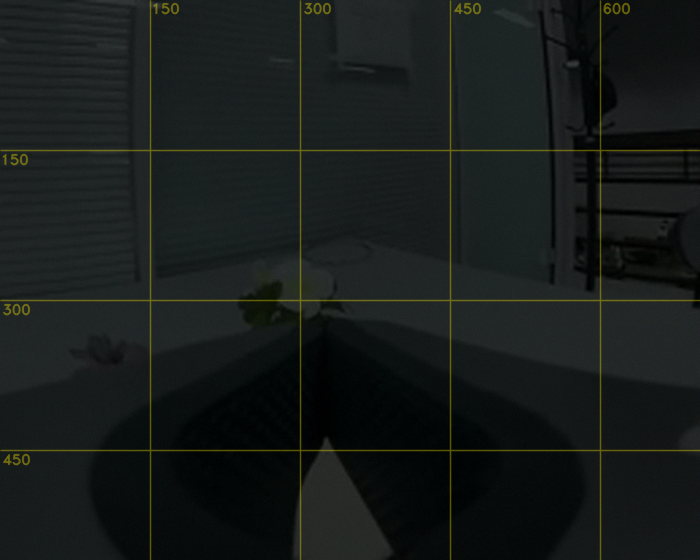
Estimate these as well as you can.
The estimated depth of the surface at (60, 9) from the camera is 54.3 centimetres.
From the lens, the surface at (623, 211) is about 214.3 centimetres away.
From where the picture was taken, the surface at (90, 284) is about 75.1 centimetres away.
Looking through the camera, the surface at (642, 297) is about 65.2 centimetres away.
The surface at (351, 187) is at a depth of 112.4 centimetres.
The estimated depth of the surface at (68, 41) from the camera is 57.8 centimetres.
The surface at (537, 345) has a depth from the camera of 55.7 centimetres.
